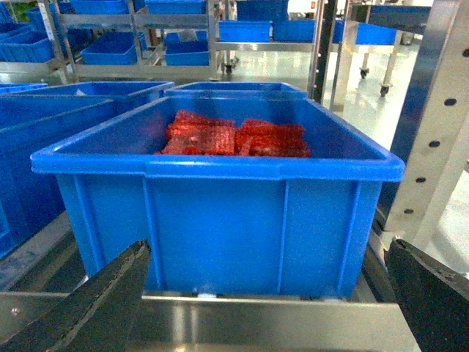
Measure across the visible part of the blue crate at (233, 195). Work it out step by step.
True size ≈ 30.7 cm
Edge pixels: (60, 189), (377, 200)
Apparent size = √((377 - 60)² + (200 - 189)²) = 317 px
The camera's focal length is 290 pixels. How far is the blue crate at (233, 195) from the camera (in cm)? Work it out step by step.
Depth = focal length · true size / apparent size = 290 · 30.7 / 317 = 28.1 cm
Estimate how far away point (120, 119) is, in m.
0.428
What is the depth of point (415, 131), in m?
0.338
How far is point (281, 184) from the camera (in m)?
0.269
